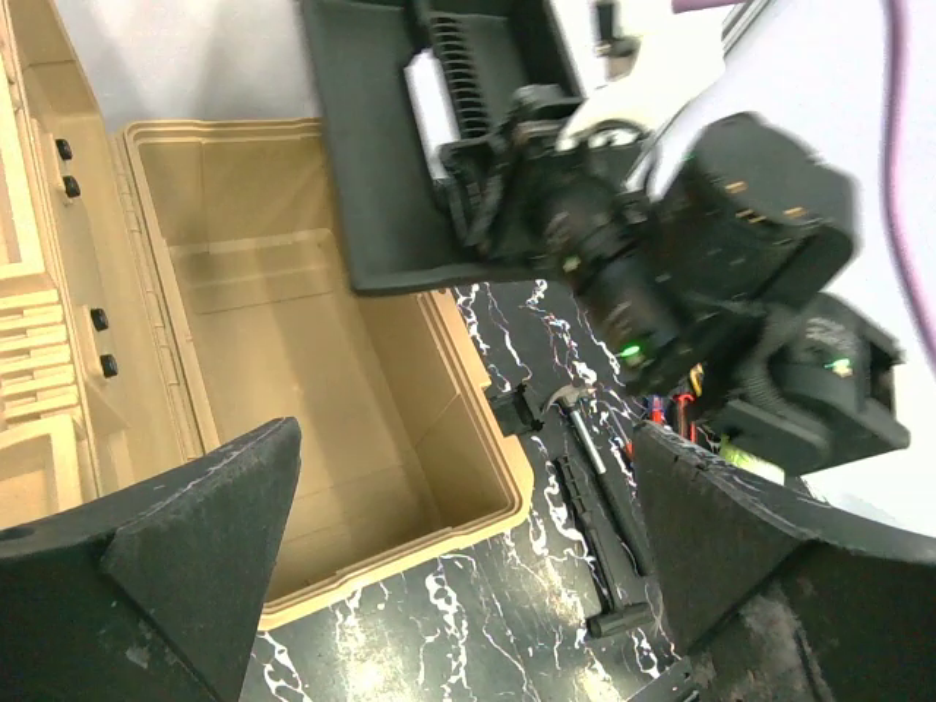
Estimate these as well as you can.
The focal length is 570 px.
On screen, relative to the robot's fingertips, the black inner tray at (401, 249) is higher.
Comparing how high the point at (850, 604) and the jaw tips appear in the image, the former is lower.
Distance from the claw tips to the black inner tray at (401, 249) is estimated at 254 mm.
